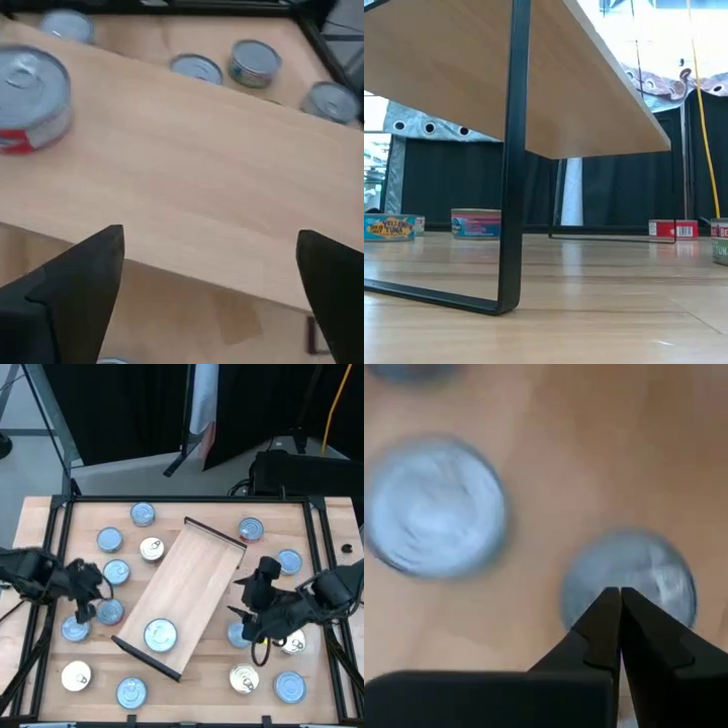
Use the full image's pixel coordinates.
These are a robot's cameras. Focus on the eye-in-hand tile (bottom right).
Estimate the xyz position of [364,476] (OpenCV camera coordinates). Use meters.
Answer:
(-0.121, -0.046, 0.235)

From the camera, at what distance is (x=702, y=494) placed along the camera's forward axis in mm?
234

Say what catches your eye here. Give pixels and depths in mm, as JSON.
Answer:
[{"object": "blue-topped tin", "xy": [628, 578], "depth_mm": 223}]

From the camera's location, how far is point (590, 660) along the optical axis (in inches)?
2.37

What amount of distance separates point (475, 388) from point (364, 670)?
8.00 inches

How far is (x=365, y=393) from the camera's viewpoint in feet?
0.792

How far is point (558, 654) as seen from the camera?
0.064 metres

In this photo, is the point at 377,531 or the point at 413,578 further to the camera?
the point at 413,578

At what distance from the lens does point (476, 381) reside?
243mm

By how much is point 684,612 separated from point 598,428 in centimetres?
14.5

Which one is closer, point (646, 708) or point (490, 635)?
point (646, 708)

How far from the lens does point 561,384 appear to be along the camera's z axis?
9.55 inches

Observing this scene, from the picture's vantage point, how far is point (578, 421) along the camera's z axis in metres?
0.239

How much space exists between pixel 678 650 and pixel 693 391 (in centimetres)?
24.6

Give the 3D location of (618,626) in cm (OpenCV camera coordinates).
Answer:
(1.7, 1.9, 7.6)

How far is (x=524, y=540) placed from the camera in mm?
230

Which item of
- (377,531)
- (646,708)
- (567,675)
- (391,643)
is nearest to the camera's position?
(567,675)

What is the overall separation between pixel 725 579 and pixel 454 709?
23.7 cm
